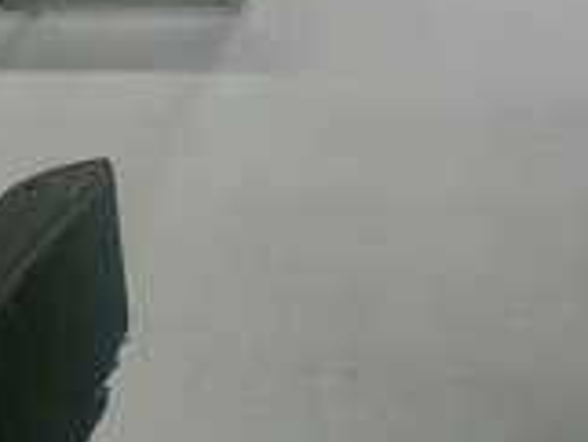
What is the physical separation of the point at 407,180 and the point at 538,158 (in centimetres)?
2.7

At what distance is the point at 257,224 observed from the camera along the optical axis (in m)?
0.166

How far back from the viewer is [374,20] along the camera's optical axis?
190mm

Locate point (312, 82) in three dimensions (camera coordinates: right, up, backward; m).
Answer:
(0.005, 0.032, -0.184)

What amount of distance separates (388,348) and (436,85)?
6.3 cm

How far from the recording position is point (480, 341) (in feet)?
0.461

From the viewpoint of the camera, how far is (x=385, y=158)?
168 millimetres

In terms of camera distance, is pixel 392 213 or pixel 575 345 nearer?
pixel 575 345

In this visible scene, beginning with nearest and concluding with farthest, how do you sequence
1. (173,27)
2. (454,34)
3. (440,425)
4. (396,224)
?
(440,425)
(396,224)
(454,34)
(173,27)

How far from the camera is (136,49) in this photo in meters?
0.205

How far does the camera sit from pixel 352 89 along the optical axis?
180mm

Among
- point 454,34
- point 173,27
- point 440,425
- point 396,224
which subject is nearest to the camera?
point 440,425

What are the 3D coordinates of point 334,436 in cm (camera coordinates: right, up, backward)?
(0.7, -3.7, -13.8)

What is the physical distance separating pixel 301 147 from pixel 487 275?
0.051 m

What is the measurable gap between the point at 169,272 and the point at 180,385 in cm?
2.5

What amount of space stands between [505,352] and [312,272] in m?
0.040

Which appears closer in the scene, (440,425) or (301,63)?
(440,425)

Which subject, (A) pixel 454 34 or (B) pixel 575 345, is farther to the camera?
(A) pixel 454 34

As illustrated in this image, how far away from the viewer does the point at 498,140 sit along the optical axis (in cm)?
16.3

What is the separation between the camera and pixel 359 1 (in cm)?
19.5

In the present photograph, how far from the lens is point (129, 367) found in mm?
155

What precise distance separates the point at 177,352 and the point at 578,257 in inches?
3.07

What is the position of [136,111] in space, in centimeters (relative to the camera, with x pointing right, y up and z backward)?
(-3.7, 2.6, -19.2)
